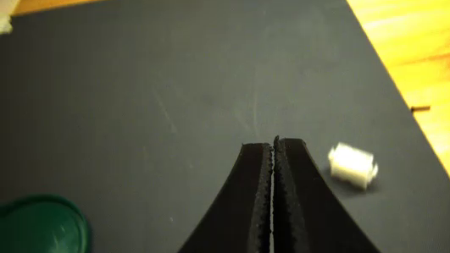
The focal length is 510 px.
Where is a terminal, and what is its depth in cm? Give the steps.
Position in the image: (352, 163)
Endpoints: (327, 155), (376, 175)
Size in the image = sqrt((376 - 327)^2 + (175 - 155)^2) = 53 px
Physical size ≈ 2.9 cm
Distance from the camera = focal length * physical size / size in the image = 510 * 2.9 / 53 = 27.9 cm
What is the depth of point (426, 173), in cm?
27.8
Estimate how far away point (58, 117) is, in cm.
33.9
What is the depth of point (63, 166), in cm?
31.1
